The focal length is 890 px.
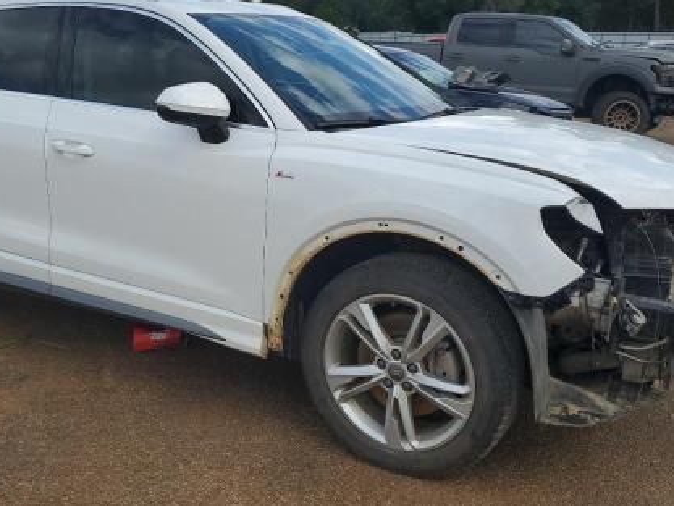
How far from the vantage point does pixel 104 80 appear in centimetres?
399

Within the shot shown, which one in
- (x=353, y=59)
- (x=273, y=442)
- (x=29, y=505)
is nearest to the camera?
(x=29, y=505)

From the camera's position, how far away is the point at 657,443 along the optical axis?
3.87 m

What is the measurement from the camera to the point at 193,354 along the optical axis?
182 inches

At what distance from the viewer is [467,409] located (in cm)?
323

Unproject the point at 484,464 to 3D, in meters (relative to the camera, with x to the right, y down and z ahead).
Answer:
(0.57, 0.83, 3.58)

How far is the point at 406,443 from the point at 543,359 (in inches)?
24.8

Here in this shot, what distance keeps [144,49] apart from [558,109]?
7.34 m

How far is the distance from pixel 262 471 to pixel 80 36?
7.15 feet

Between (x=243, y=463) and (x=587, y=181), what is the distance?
167 centimetres

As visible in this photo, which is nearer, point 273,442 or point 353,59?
point 273,442

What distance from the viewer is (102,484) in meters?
3.27

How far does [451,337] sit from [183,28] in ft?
5.79

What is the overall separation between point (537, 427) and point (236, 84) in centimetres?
195

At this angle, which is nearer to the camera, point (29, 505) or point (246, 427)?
point (29, 505)

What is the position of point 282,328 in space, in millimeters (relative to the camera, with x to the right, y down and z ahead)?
(-222, 305, 3580)

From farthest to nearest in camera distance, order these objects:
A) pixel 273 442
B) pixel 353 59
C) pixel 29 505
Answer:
pixel 353 59
pixel 273 442
pixel 29 505

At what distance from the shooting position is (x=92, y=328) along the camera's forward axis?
4.95m

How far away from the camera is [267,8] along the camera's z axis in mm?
4514

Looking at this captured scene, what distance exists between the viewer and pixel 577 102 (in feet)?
47.3

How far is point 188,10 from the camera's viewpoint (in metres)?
3.92

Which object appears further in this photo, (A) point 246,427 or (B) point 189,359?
(B) point 189,359

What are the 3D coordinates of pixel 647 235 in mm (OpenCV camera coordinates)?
(1154, -68, 3434)
